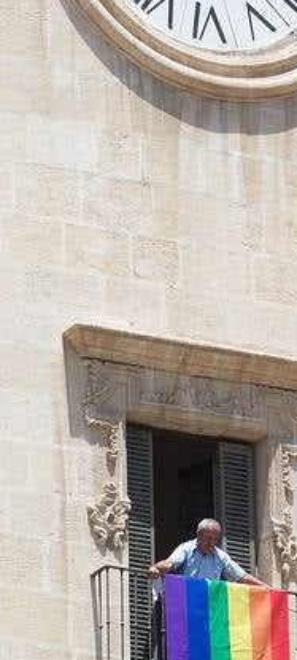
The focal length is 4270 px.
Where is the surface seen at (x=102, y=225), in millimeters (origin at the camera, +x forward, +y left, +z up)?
(30034, 324, 737)

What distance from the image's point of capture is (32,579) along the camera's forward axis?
28761 millimetres

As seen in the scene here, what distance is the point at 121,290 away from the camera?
29.9 meters

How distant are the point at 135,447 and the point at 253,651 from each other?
170 cm

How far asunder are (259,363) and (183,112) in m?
2.01

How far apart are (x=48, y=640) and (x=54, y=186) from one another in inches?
132

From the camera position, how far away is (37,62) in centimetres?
3027

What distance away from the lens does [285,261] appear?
30.6 meters

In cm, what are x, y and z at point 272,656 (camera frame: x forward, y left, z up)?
(2925, -85, -223)

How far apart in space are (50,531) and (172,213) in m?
2.74

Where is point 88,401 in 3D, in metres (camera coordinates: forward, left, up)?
(29.46, 0.42, -0.49)

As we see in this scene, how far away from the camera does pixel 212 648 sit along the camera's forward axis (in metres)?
29.1

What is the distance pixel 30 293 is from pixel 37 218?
22.7 inches

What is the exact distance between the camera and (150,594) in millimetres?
29295

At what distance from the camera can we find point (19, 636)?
93.6ft

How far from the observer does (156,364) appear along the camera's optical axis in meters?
29.8

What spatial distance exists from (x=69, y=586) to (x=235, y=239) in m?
3.11

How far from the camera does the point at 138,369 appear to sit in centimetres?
2977
